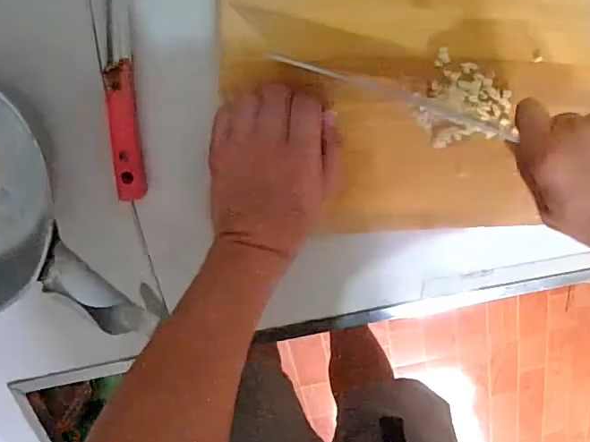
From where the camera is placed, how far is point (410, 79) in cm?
41.6

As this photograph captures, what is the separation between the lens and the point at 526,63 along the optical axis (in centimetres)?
40.6

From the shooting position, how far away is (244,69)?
393 millimetres

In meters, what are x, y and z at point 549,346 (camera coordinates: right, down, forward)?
(0.698, 0.339, 1.379)

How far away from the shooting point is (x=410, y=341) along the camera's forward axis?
134.4 cm

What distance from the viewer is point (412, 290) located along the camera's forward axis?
499 mm

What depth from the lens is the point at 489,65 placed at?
1.337ft

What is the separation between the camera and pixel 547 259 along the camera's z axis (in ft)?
1.65

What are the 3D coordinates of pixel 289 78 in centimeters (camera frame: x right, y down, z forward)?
(-0.7, -10.2, 38.9)

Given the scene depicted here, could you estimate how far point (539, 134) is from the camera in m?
0.31

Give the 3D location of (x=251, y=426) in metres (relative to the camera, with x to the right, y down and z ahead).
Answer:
(-0.063, 0.257, 0.671)

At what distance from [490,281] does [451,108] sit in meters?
0.18

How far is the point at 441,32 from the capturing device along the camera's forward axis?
1.315 feet
